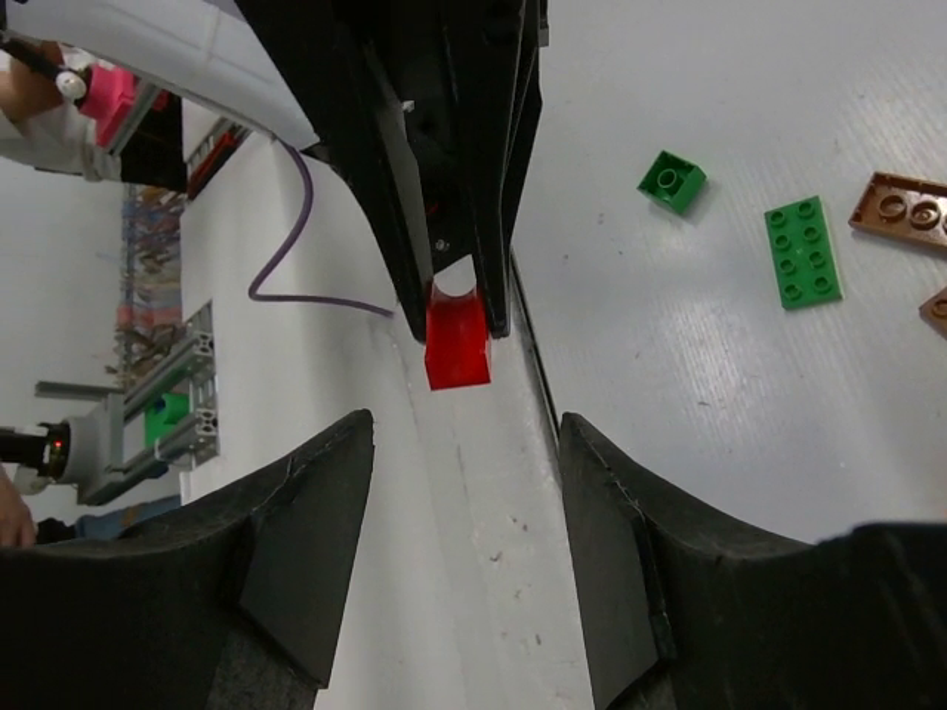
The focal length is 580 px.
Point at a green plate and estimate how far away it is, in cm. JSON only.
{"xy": [802, 252], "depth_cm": 34.9}
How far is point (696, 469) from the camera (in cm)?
37.8
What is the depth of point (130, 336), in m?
1.994
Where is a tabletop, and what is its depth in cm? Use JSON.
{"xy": [710, 429], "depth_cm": 37.5}
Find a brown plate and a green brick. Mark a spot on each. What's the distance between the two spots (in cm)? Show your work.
Brown plate: at (904, 212), depth ~ 31.9 cm
Green brick: at (672, 181), depth ~ 39.7 cm
Difference across the image ~ 11.2 cm
Depth difference = 39.7 - 31.9 = 7.8 cm
Total distance = sqrt(difference across the image**2 + depth difference**2) = sqrt(11.2**2 + 7.8**2) = 13.6 cm
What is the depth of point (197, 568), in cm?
6.2
